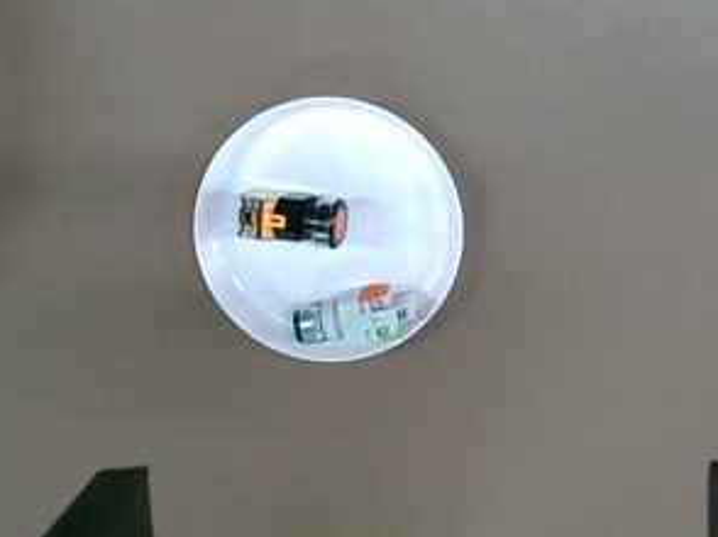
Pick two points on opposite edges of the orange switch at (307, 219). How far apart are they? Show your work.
Physical size ~ 7.3 cm
Edge pixels: (237, 212), (347, 224)
Size in pixels = sqrt((347 - 237)**2 + (224 - 212)**2) = 111 px
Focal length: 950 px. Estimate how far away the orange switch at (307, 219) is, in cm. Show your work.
Depth = focal length * physical size / size in pixels = 950 * 7.3 / 111 = 62.5 cm
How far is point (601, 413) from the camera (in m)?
0.677
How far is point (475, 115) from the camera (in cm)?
65.6
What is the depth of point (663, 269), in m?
0.667
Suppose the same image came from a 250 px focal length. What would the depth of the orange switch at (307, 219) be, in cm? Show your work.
Depth = focal length * physical size / size in pixels = 250 * 7.3 / 111 = 16.4 cm
